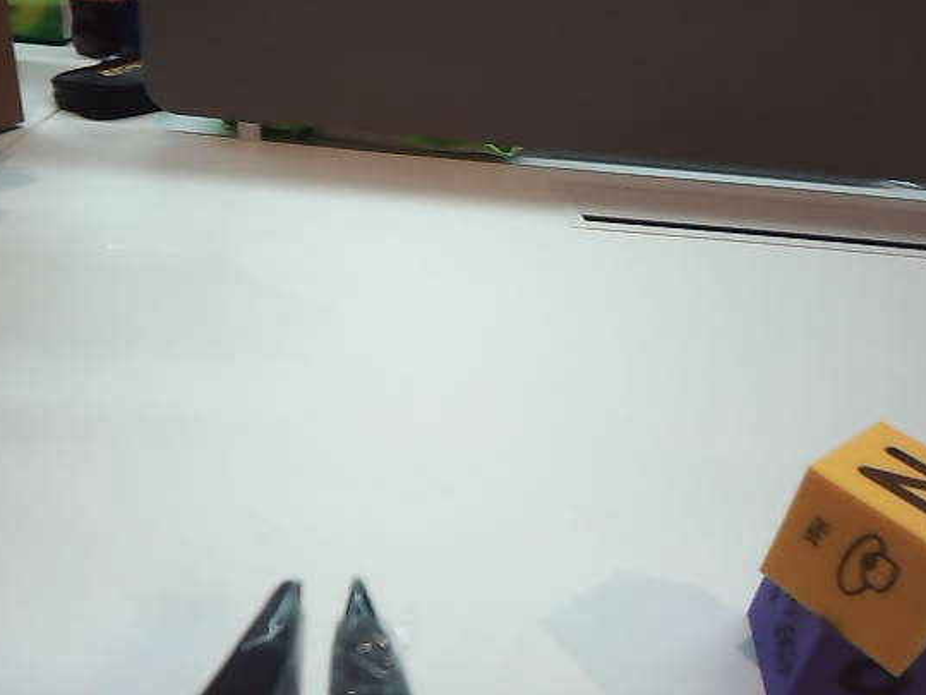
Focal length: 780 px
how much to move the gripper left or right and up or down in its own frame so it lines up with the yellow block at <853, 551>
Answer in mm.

The gripper should go 153 mm to the right and 112 mm down.

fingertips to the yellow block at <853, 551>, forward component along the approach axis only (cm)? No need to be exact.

Looks like 12 cm.

